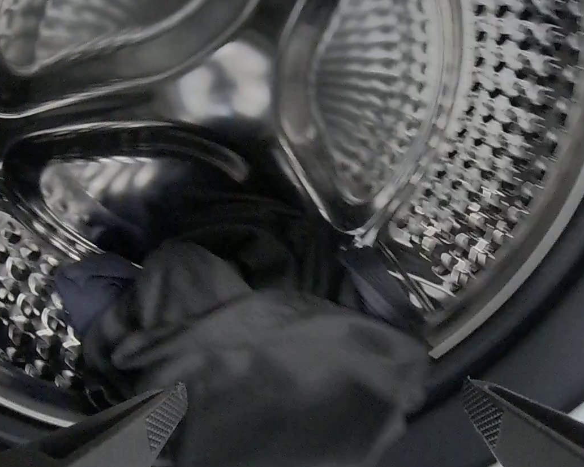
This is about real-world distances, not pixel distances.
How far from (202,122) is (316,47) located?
0.12 m

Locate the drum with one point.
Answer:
(408,89)

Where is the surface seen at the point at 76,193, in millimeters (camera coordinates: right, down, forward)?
(-220, -41, 264)

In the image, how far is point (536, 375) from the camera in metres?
0.11

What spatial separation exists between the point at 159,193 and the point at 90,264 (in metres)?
0.11

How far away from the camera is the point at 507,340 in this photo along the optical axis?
0.13 metres

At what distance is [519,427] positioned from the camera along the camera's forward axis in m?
0.06

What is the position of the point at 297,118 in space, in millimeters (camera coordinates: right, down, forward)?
(4, -103, 254)

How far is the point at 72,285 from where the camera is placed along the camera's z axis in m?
0.26

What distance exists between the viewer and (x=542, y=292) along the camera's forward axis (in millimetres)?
119

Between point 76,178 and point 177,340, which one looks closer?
point 177,340

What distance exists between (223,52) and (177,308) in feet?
0.63

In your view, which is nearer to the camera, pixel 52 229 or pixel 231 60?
pixel 231 60

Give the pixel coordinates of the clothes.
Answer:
(273, 372)

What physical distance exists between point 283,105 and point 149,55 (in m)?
0.12

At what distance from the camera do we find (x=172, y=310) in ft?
0.49

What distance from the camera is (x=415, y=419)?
0.483 ft

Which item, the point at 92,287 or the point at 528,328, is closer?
the point at 528,328

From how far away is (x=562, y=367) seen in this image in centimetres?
10.0
